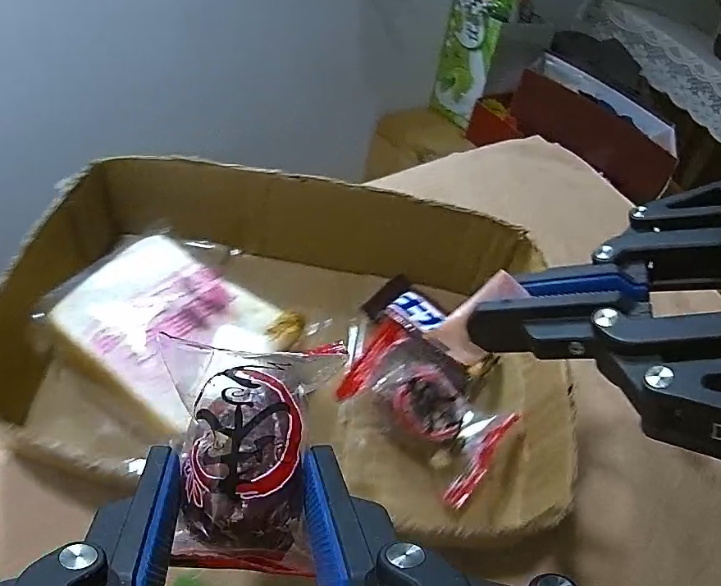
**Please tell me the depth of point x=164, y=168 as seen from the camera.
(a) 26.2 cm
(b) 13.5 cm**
(a) 26.2 cm

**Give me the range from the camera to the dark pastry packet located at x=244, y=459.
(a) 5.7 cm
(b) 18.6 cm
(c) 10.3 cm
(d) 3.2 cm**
(c) 10.3 cm

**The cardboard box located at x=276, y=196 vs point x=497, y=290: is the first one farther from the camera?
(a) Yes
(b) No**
(a) Yes

